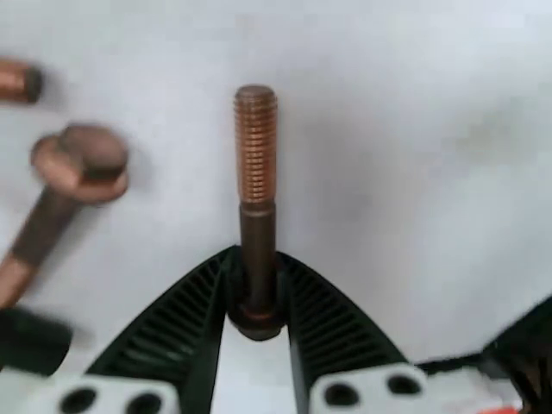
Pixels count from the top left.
Q: Which is the far one, pixel column 178, row 197 or pixel column 197, row 373? Tell me briefly.
A: Pixel column 178, row 197 is the more distant one.
Q: Is distance camera to pixel column 229, row 12 smaller than 4.6 centimeters?
A: no
Q: Does the camera see pixel column 536, row 190 at a greater distance than pixel column 78, row 354?
A: no
Q: distance camera pixel column 71, row 232
Tell me briefly.
A: Its depth is about 12.0 centimeters.
Q: Range to pixel column 486, row 151? Tell me briefly.
A: Approximately 11.8 centimeters.
